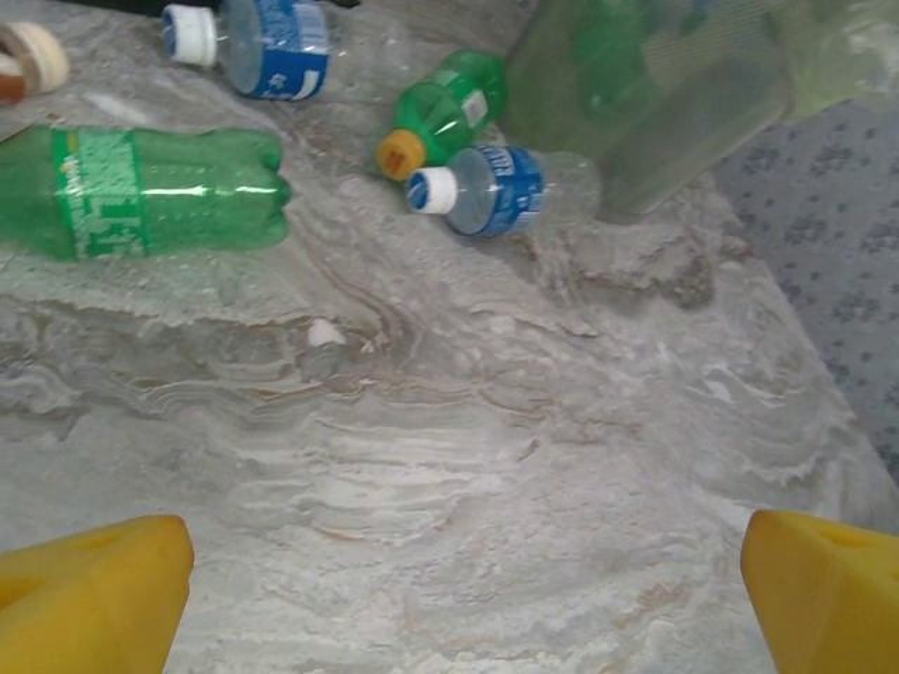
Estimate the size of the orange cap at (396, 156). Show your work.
True size ≈ 3.3 cm
Edges: (381, 169), (419, 138)
Size in the image = sqrt((419 - 381)^2 + (169 - 138)^2) = 49 px
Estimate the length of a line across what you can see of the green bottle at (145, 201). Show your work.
True size ≈ 5.6 cm
Edges: (145, 131), (145, 254)
Size in the image = 254 - 131 = 123 px
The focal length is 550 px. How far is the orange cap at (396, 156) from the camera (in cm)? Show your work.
Depth = focal length * true size / size in the image = 550 * 3.3 / 49 = 37.0 cm
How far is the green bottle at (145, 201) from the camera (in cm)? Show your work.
Depth = focal length * true size / size in the image = 550 * 5.6 / 123 = 25.0 cm
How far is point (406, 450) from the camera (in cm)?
31.1
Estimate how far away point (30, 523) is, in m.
0.214
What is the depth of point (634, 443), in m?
0.407
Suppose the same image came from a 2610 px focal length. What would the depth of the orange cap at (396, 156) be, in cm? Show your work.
Depth = focal length * true size / size in the image = 2610 * 3.3 / 49 = 175.8 cm
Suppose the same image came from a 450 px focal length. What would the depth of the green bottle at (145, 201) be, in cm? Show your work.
Depth = focal length * true size / size in the image = 450 * 5.6 / 123 = 20.5 cm
